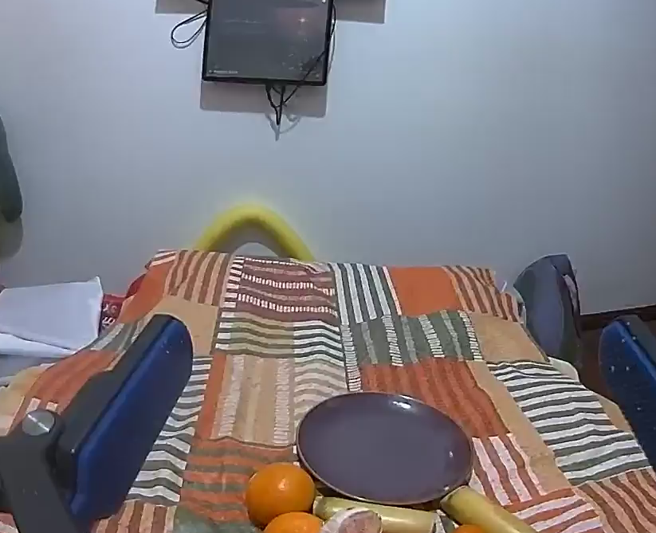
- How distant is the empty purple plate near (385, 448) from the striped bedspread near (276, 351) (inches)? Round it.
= 10
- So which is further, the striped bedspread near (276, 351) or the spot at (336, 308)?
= spot at (336, 308)
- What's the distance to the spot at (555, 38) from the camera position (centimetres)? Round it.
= 150
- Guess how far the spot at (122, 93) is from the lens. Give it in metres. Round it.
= 1.46
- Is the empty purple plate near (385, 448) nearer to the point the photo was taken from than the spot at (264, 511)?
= no
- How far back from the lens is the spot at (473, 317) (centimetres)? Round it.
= 82
